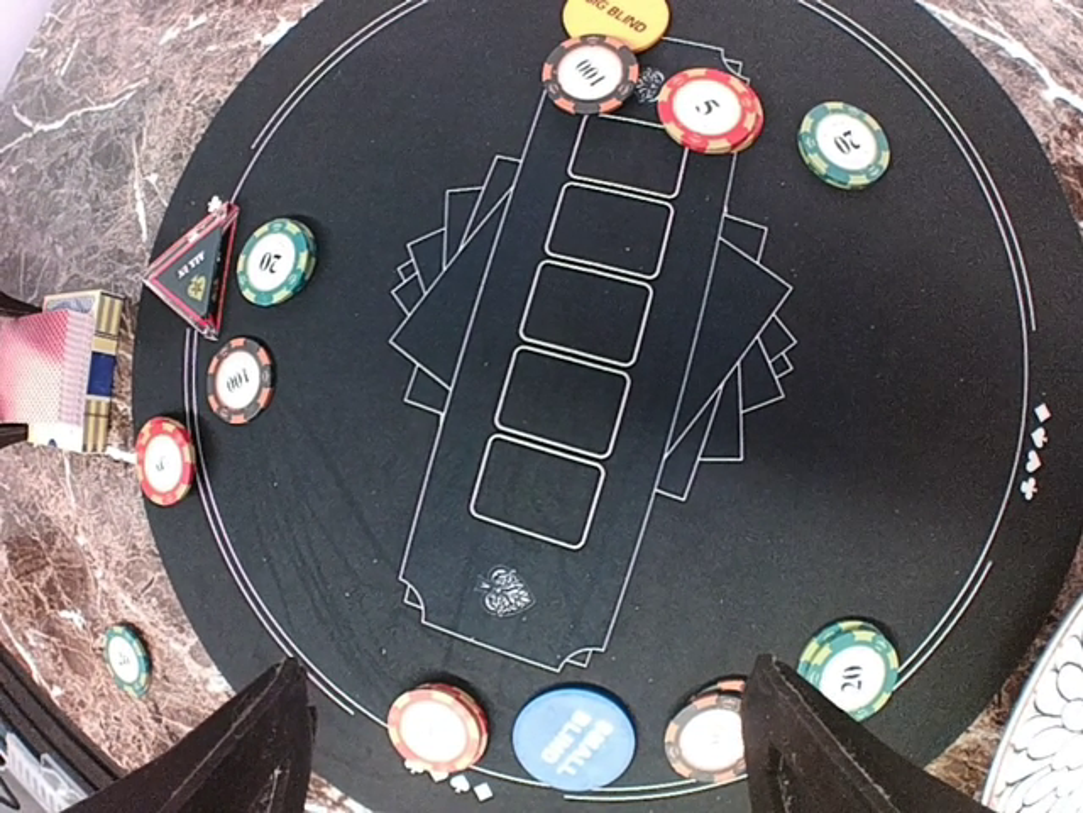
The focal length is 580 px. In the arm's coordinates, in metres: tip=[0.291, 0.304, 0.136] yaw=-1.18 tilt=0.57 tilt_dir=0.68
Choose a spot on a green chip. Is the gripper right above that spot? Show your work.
Green chip: pixel (843, 144)
Spot straight below the gripper: (585, 577)
Error right in the picture ~ 0.113 m
Error up in the picture ~ 0.169 m
Picture right, in the arm's axes = (cos(yaw), sin(yaw)) = (cos(-1.18), sin(-1.18)) = (0.381, -0.925)
Picture up, in the arm's axes = (-sin(yaw), cos(yaw)) = (0.925, 0.381)
Move = error right * picture right + error up * picture up = 0.113 * (0.381, -0.925) + 0.169 * (0.925, 0.381) = (0.199, -0.040) m
New position = tip + move = (0.291, 0.304) + (0.199, -0.040) = (0.490, 0.264) m
Distance to move = sqrt(0.199**2 + (-0.040)**2) = 0.203 m
Lined up (within 0.02 m)? 0.203 >= 0.02, so no
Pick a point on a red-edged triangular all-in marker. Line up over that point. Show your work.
Red-edged triangular all-in marker: pixel (190, 275)
Spot straight below the gripper: (585, 577)
Error right in the picture ~ -0.193 m
Error up in the picture ~ 0.135 m
Picture right, in the arm's axes = (cos(yaw), sin(yaw)) = (cos(-1.18), sin(-1.18)) = (0.381, -0.925)
Picture up, in the arm's axes = (-sin(yaw), cos(yaw)) = (0.925, 0.381)
Move = error right * picture right + error up * picture up = -0.193 * (0.381, -0.925) + 0.135 * (0.925, 0.381) = (0.051, 0.230) m
New position = tip + move = (0.291, 0.304) + (0.051, 0.230) = (0.342, 0.534) m
Distance to move = sqrt(0.051**2 + 0.230**2) = 0.236 m
Lined up before moving (within 0.02 m)? 0.236 >= 0.02, so no
